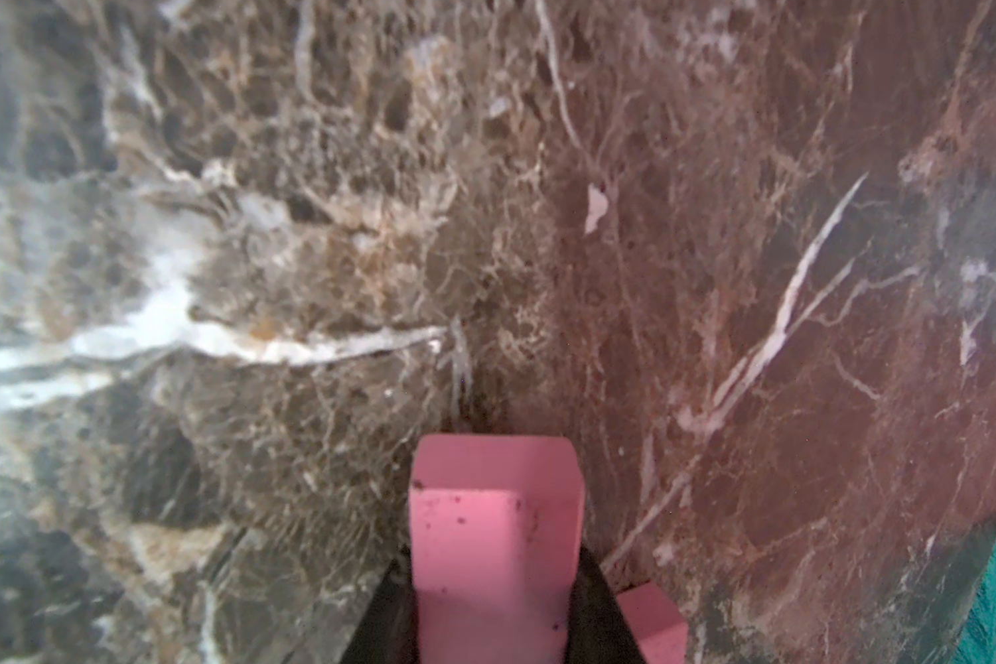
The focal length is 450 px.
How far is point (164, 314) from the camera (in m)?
0.072
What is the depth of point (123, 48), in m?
0.062
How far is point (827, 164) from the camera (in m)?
0.117
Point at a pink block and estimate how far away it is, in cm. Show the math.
Pixel: (498, 489)
Endpoints: (412, 567), (576, 567)
Span in pixels = 576 - 412 = 164 px
Physical span: about 2.9 cm
Distance = focal length * physical span / span in pixels = 450 * 2.9 / 164 = 8.0 cm
